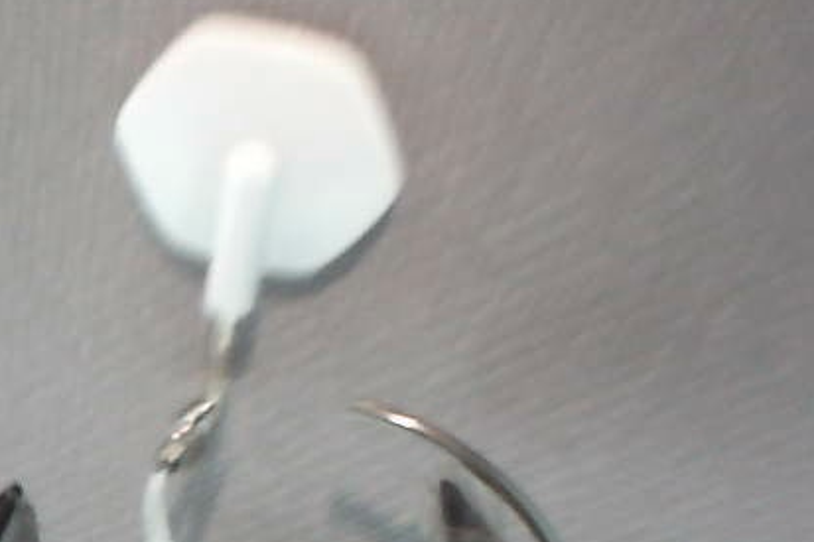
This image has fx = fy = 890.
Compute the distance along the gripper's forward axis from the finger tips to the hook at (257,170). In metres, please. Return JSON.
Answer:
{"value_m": 0.017}
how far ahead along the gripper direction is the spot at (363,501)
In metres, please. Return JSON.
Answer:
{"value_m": 0.014}
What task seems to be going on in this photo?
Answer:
Hanging something up or taking it down
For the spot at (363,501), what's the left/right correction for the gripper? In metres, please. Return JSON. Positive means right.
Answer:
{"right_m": 0.014}
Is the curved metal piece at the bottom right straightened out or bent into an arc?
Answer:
It is bent into an arc.
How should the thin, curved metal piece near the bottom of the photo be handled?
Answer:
Grip it gently so that it doesn't bend, and be careful of its tip.
